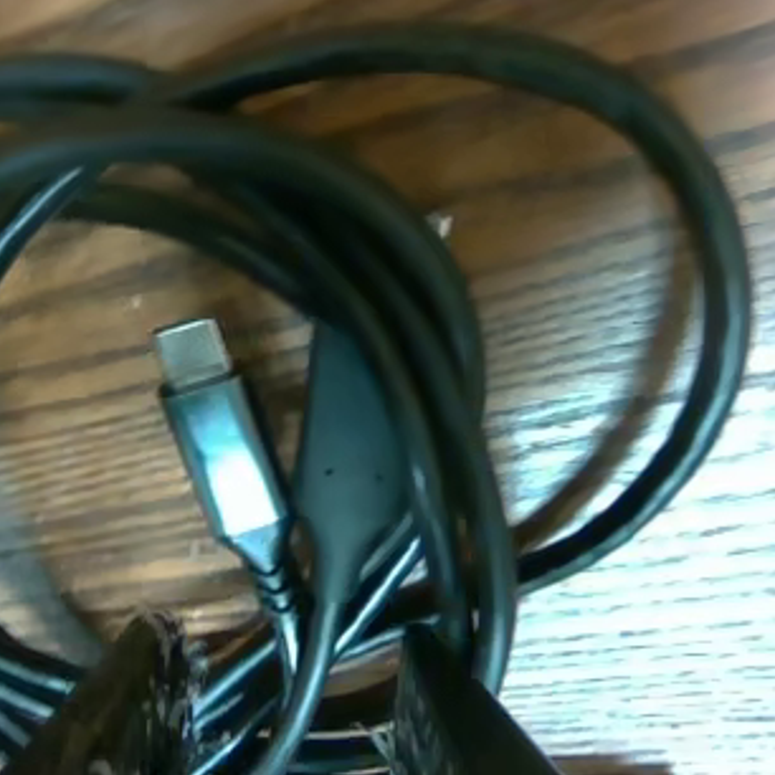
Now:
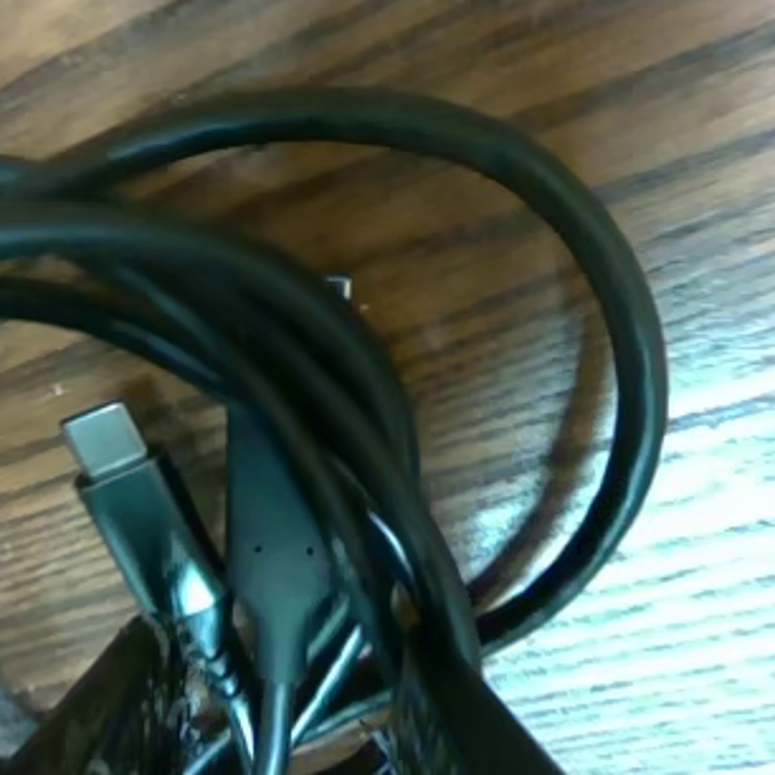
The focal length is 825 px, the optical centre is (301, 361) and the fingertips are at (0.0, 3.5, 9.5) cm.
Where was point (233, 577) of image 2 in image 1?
[298, 496]
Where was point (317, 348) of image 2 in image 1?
[408, 278]
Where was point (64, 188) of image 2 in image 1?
[194, 98]
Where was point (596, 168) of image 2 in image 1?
[698, 123]
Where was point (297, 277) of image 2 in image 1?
[398, 206]
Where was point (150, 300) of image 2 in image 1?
[259, 215]
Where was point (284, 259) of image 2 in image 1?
[387, 188]
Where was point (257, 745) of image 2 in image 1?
[300, 659]
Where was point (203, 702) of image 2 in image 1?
[252, 615]
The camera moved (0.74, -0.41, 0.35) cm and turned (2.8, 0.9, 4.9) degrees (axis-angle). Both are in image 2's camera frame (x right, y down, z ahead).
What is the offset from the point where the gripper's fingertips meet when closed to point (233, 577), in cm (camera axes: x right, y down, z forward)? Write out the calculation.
Match in image 1: (298, 496)
Lens distortion: small
With the camera's turn undone = (298, 496) rotated by (-2.8, -0.9, -4.9) degrees = (298, 538)
Disparity in x = 298 - 233 = 65 px
Pixels from centre = 298 - 301 = -3 px
Depth = (focal length * move right - pixels from centre * move ahead) / disparity = (825 * 0.74 - (-3) * 0.35) / 65 = (610.5 - (-1.05)) / 65 = 611.55 / 65 = 9.4 cm
Right of the camera = (x - centre x) * depth / focal length = (233 - 301) * 9.4 / 825 = -0.8 cm
Down from the camera = (y - centre y) * depth / focal length = (577 - 361) * 9.4 / 825 = 2.5 cm
From the fingertips = (right, down, depth) - fingertips = (-0.8, 2.5, 9.4) - (0.0, 3.5, 9.5) = (-0.8, -1.0, -0.1) cm
Between the fingers? yes
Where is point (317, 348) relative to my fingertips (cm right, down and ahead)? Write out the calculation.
Match in image 1: (408, 278)
Lens distortion: small
With the camera's turn undone = (408, 278) rotated by (-2.8, -0.9, -4.9) degrees = (389, 310)
Disparity in x = 389 - 317 = 72 px
Pixels from centre = 389 - 301 = 88 px
Depth = (focal length * move right - pixels from centre * move ahead) / disparity = (825 * 0.74 - 88 * 0.35) / 72 = (610.5 - 30.8) / 72 = 579.7 / 72 = 8.1 cm
Right of the camera = (x - centre x) * depth / focal length = (317 - 301) * 8.1 / 825 = 0.2 cm
Down from the camera = (y - centre y) * depth / focal length = (348 - 361) * 8.1 / 825 = -0.1 cm
From the fingertips = (right, down, depth) - fingertips = (0.2, -0.1, 8.1) - (0.0, 3.5, 9.5) = (0.2, -3.6, -1.4) cm
Between the fingers? no
